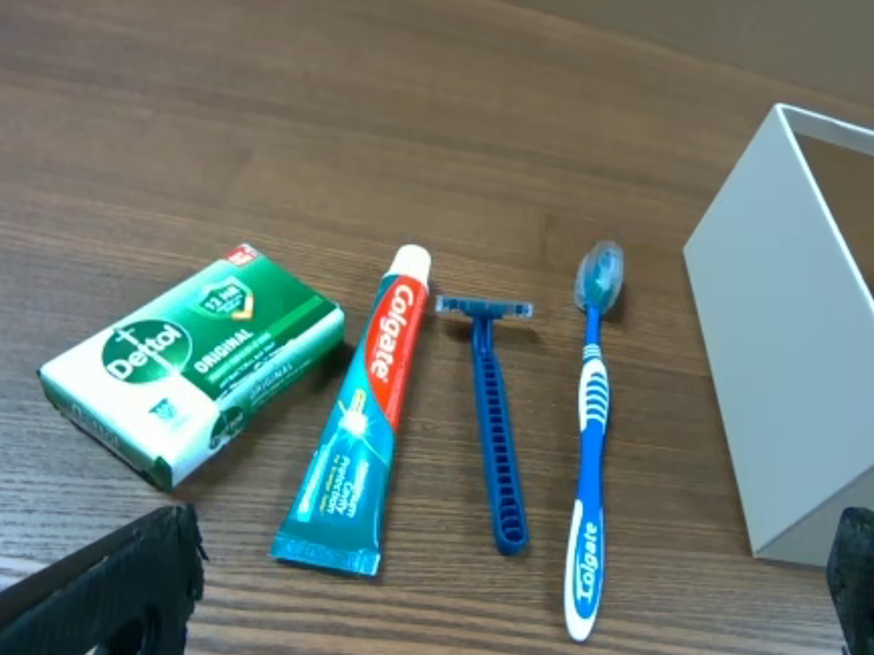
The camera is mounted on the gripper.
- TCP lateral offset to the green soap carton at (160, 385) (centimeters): left by 11.7
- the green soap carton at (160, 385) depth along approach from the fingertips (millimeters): 109
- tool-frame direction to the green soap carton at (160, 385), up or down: down
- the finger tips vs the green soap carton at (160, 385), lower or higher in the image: lower
